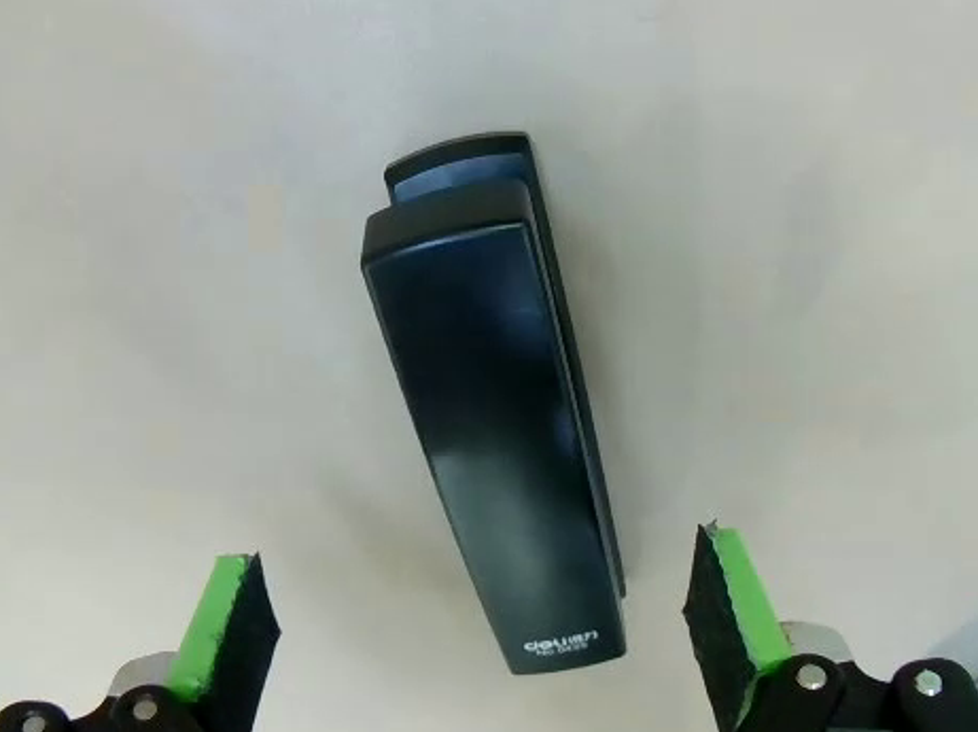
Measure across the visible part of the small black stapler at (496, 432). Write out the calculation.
Actual size: about 12.2 cm
Endpoints: (434, 148), (549, 672)
Apparent size = sqrt((549 - 434)^2 + (672 - 148)^2) = 536 px
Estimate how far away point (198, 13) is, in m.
0.17
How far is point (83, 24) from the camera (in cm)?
17.4
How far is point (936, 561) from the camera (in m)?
0.19
